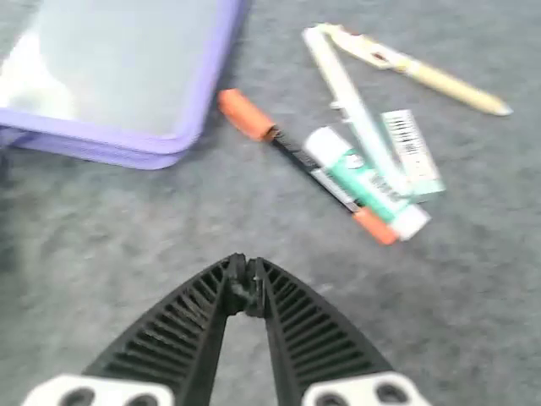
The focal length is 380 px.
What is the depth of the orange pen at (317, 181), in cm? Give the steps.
Physical size ≈ 14.1 cm
Opposite edges: (219, 93), (387, 243)
Apparent size = √((387 − 219)² + (243 − 93)²) = 225 px
Distance = focal length × physical size / apparent size = 380 × 14.1 / 225 = 23.8 cm
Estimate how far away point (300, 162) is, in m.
0.23
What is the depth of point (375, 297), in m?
0.21
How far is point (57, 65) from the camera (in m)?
0.27
